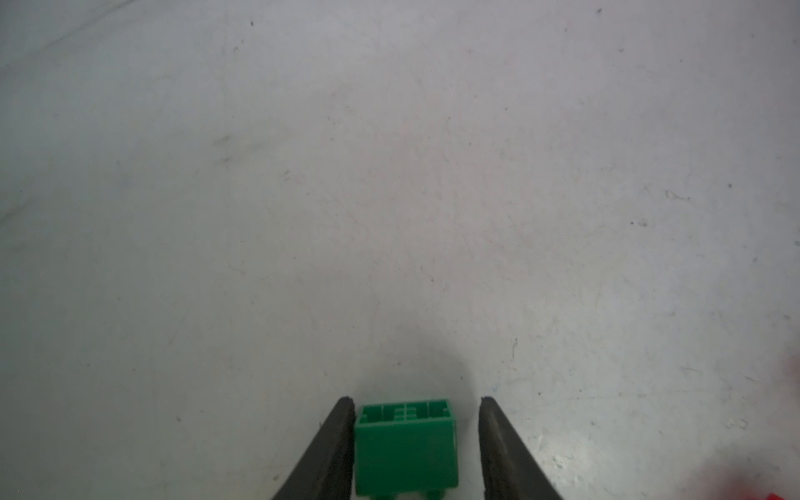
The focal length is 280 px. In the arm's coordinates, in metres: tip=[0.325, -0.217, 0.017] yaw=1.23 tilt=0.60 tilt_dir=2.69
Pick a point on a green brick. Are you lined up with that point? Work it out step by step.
Green brick: at (406, 459)
Going straight down, the gripper lands at: (414, 410)
Error right in the picture ≈ -0.004 m
Error up in the picture ≈ -0.008 m
Picture right, in the arm's axes = (cos(yaw), sin(yaw)) = (cos(1.23), sin(1.23)) = (0.334, 0.942)
Picture up, in the arm's axes = (-sin(yaw), cos(yaw)) = (-0.942, 0.334)
Move = error right * picture right + error up * picture up = -0.004 * (0.334, 0.942) + (-0.008) * (-0.942, 0.334) = (0.006, -0.006) m
New position = tip + move = (0.325, -0.217) + (0.006, -0.006) = (0.331, -0.223) m
Distance to move = sqrt(0.006^2 + (-0.006)^2) = 0.008 m
Lined up (within 0.02 m)? 0.008 < 0.02, so yes
